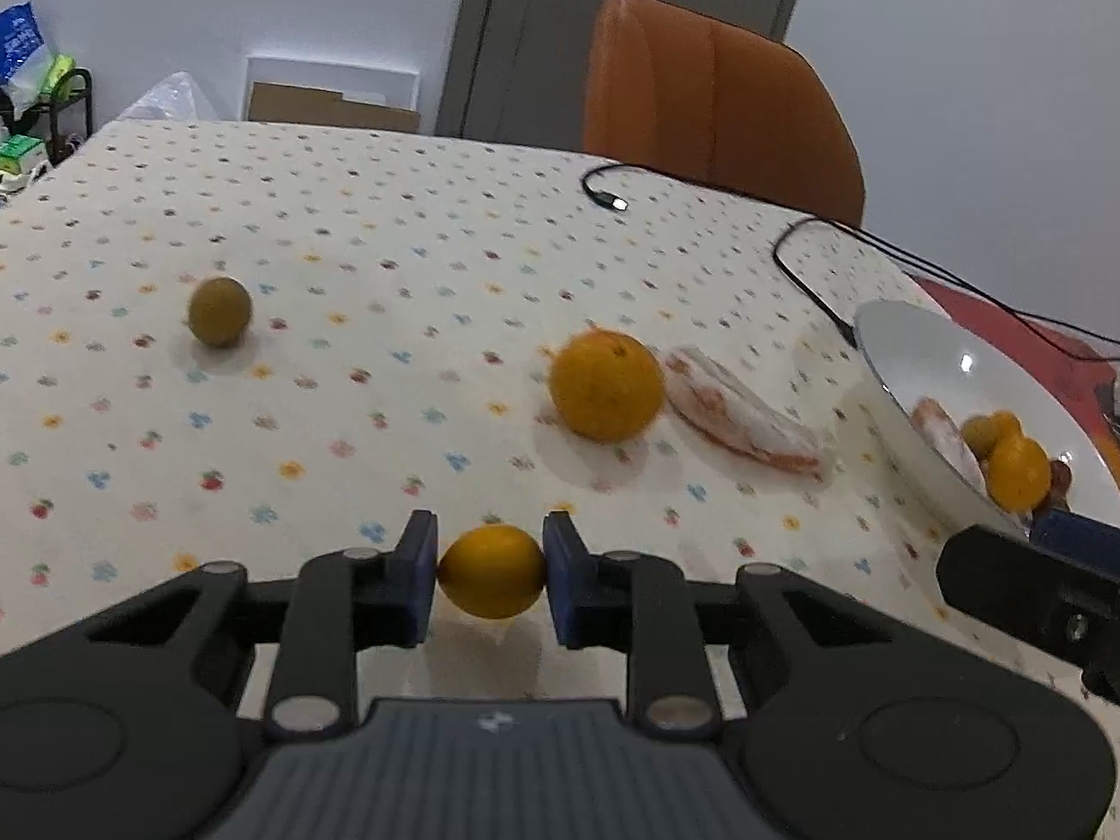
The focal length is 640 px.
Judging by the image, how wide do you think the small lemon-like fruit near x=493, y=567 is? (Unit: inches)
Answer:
0.8 in.
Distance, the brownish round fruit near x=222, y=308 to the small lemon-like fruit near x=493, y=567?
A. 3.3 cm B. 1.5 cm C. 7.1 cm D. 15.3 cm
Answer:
D
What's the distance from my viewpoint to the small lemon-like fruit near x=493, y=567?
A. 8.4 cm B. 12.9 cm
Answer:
B
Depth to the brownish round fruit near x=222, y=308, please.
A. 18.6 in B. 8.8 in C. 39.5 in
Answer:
B
